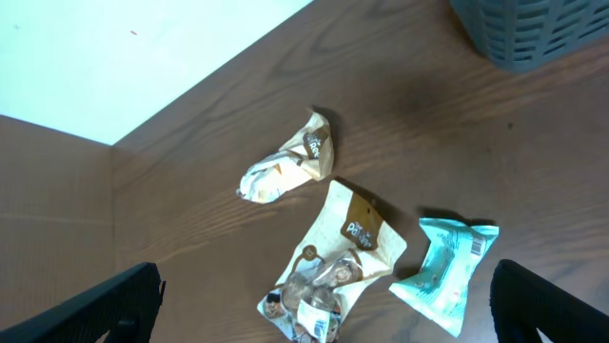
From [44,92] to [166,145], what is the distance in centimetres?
24.6

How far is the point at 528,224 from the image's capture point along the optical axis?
34.3cm

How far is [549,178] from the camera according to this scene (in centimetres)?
34.3

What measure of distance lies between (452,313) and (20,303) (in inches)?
27.81

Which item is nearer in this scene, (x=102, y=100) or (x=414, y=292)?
(x=414, y=292)

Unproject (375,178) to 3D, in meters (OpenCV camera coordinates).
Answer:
(0.098, 0.010, 0.440)

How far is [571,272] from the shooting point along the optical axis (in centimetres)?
31.7

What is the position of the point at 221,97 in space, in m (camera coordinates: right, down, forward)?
(-0.176, -0.153, 0.636)

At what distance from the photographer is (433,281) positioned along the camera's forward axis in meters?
0.347

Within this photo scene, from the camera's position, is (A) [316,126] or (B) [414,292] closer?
(B) [414,292]

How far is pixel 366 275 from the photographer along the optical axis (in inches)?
14.98

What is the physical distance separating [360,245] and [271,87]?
13.04 inches

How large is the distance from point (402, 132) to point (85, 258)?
69.2 cm

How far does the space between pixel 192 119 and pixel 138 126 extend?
0.651 feet

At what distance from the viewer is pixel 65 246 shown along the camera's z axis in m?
0.635

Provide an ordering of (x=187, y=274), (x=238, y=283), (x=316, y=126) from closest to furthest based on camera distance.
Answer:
1. (x=316, y=126)
2. (x=238, y=283)
3. (x=187, y=274)

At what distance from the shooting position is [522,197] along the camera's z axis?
351mm

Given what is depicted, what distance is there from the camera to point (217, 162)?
1.973 ft

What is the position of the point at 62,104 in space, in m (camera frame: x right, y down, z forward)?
(-0.519, -0.143, 0.649)

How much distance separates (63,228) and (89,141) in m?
0.230

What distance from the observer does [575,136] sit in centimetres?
33.9

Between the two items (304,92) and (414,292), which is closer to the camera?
(414,292)

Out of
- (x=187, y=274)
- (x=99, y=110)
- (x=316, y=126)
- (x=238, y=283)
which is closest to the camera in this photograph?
(x=316, y=126)
